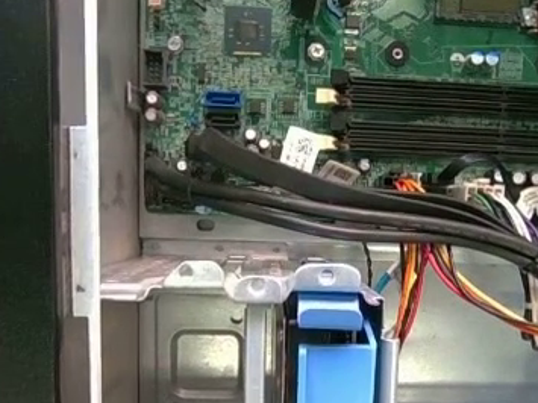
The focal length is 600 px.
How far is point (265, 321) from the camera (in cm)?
16.2
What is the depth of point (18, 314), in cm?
13.5
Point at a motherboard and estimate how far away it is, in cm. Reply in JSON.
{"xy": [369, 53], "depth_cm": 28.5}
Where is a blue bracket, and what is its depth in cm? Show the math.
Location: (338, 374)
Edges: (299, 367), (375, 368)
Apparent size = √((375 − 299)² + (368 − 367)²) = 76 px
Actual size ≈ 2.0 cm
Distance = focal length × actual size ÷ apparent size = 600 × 2.0 ÷ 76 = 15.8 cm
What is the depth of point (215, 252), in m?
0.301
